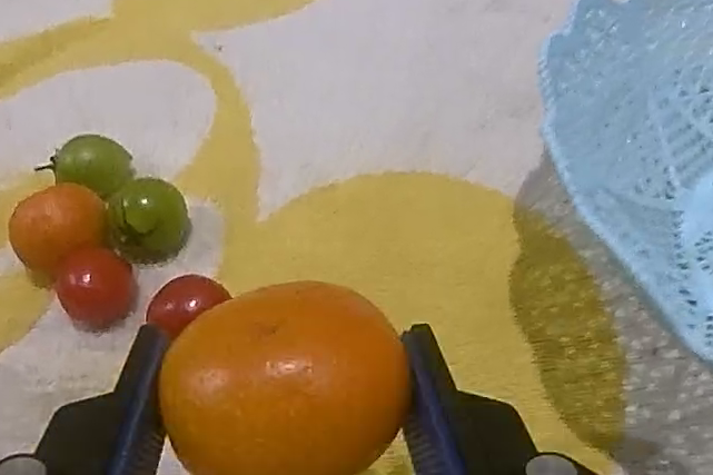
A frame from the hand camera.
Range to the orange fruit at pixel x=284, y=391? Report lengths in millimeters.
About 99 mm

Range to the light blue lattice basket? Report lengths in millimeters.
About 223 mm

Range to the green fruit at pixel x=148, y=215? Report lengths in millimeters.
About 242 mm

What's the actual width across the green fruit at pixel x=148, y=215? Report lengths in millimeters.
About 29 mm

